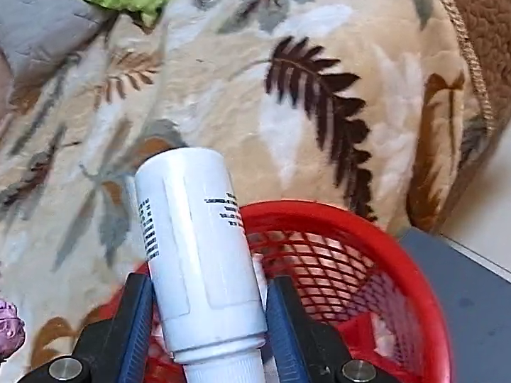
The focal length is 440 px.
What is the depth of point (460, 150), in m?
0.374
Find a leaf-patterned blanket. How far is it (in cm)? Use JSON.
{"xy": [333, 79], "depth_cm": 30.9}
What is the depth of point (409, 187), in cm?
35.0
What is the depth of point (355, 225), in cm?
20.2
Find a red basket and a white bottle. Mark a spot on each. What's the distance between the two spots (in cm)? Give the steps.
Red basket: at (348, 267), depth ≈ 21.7 cm
White bottle: at (211, 312), depth ≈ 11.0 cm
Difference in the image plane ≈ 7.5 cm
Depth difference = 21.7 − 11.0 = 10.7 cm
Straight-line distance = √(difference in the image plane² + depth difference²) = √(7.5² + 10.7²) = 13.1 cm
